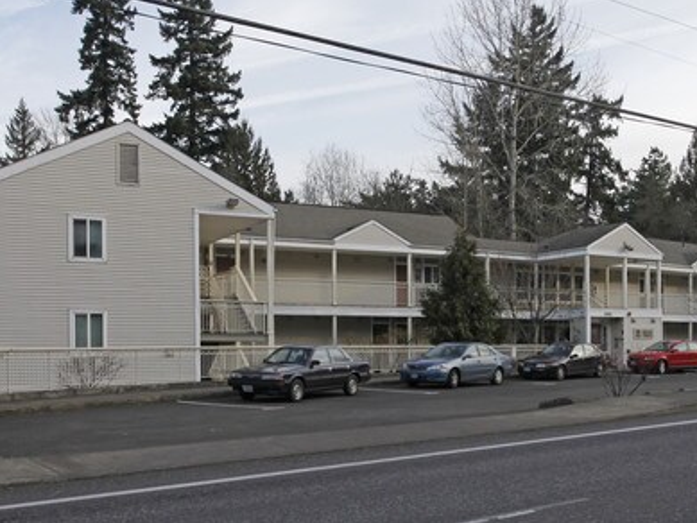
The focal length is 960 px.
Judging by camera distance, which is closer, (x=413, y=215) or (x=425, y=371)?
(x=425, y=371)

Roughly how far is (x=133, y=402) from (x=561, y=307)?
25277mm

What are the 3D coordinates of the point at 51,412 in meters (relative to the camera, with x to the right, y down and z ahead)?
(-6.70, 3.42, 22.42)

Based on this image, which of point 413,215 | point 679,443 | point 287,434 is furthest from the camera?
point 413,215

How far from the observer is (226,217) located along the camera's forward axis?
31981mm

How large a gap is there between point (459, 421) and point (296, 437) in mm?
3330

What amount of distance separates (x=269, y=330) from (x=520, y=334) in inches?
561

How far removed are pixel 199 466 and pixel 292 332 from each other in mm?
26425

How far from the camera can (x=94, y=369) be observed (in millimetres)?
27302

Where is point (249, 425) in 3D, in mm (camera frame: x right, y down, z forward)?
(-1884, 3162, 18749)

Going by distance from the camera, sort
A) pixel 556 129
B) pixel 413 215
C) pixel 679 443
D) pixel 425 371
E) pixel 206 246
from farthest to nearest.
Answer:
pixel 556 129 > pixel 413 215 > pixel 206 246 > pixel 425 371 > pixel 679 443

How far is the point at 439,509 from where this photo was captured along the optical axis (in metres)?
9.09

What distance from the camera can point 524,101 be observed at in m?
57.2

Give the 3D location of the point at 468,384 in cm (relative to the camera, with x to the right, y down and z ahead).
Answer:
(392, 401, 3107)

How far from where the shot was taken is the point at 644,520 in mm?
8214

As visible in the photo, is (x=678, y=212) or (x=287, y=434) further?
(x=678, y=212)

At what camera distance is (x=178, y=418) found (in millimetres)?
20522

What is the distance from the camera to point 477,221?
59.2 metres

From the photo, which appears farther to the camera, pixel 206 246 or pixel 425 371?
pixel 206 246

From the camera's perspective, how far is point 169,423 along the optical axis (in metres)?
19.4

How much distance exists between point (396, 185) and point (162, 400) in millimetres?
52784

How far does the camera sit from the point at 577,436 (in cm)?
1501

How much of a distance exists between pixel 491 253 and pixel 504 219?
53.1 ft
